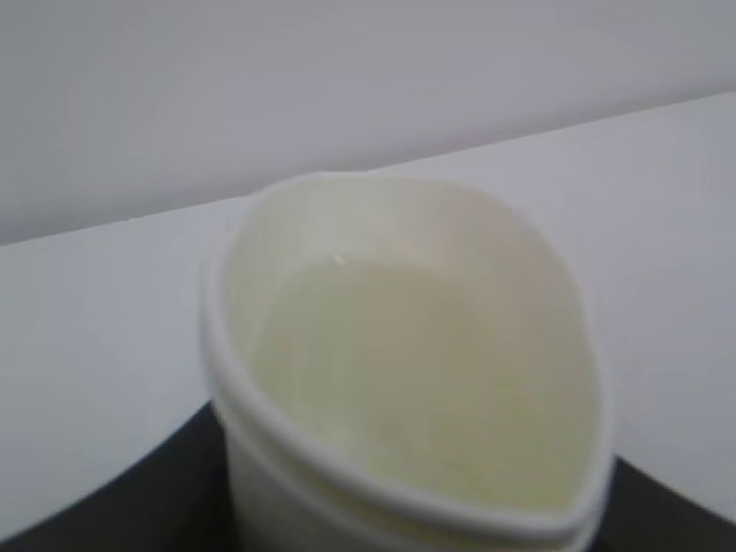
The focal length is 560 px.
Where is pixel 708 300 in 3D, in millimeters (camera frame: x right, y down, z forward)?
(145, 18, 243)

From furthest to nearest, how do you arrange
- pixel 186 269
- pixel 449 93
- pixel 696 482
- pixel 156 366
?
pixel 449 93
pixel 186 269
pixel 156 366
pixel 696 482

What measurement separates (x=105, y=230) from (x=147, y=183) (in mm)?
40

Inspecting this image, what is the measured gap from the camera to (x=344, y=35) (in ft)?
1.08

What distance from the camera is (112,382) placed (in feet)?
0.70

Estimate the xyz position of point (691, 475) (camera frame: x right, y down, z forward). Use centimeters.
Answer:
(9.7, 6.6, 17.1)

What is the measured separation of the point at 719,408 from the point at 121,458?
199mm

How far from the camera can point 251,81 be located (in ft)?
1.07

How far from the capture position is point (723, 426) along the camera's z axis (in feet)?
0.61

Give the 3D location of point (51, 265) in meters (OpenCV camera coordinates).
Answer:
(-0.158, 0.004, 0.285)

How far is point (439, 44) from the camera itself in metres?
0.35

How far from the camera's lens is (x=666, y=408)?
7.62 inches

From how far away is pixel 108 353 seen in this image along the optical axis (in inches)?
8.92

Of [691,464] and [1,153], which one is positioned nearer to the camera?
[691,464]

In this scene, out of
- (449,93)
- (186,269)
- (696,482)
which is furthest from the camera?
(449,93)

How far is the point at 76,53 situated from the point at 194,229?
0.338 feet

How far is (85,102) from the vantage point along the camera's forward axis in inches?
11.81

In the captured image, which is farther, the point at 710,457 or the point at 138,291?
the point at 138,291

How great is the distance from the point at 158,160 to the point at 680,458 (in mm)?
292

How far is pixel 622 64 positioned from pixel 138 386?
391mm

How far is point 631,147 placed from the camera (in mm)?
383

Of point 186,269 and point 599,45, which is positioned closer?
point 186,269

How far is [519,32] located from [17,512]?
0.36 meters
